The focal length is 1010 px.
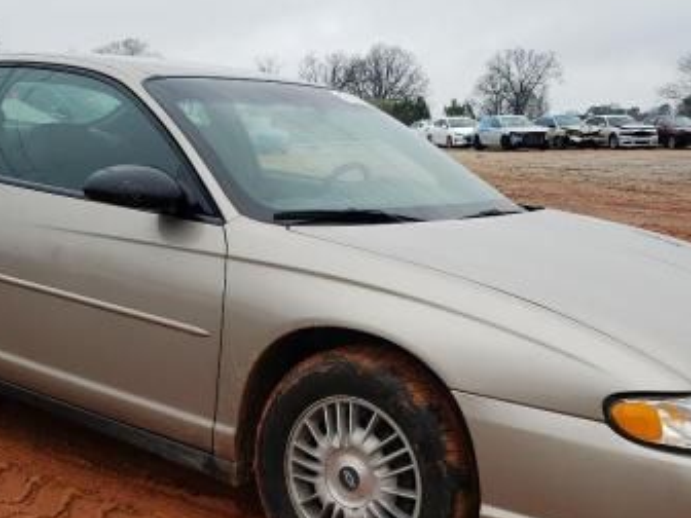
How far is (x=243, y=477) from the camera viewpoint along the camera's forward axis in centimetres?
324

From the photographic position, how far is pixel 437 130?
4200cm

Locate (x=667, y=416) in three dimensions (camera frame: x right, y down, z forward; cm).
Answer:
(79, 39, 248)

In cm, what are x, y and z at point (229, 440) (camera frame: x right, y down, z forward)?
(-37, 57, 316)

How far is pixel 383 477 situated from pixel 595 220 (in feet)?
5.39

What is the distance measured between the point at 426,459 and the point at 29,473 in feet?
5.75

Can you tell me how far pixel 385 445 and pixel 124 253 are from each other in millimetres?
1129

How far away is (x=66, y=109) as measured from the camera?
3.83m

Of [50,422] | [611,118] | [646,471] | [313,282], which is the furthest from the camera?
[611,118]

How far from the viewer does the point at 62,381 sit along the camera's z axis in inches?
140

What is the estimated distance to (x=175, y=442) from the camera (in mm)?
3290

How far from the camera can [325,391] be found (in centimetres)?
290

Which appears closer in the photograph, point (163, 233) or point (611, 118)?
point (163, 233)

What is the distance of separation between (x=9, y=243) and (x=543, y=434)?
6.93 ft

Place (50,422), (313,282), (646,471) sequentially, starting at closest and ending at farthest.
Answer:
(646,471) → (313,282) → (50,422)

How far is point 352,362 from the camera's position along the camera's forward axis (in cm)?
286

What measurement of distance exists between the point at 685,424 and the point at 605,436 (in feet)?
0.63

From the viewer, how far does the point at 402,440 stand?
2792 mm

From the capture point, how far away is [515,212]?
12.7 ft

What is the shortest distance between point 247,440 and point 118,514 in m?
0.61

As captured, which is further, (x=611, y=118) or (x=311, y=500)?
(x=611, y=118)

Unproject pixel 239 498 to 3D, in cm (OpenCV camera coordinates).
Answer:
(-39, 87, 362)

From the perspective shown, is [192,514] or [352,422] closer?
[352,422]
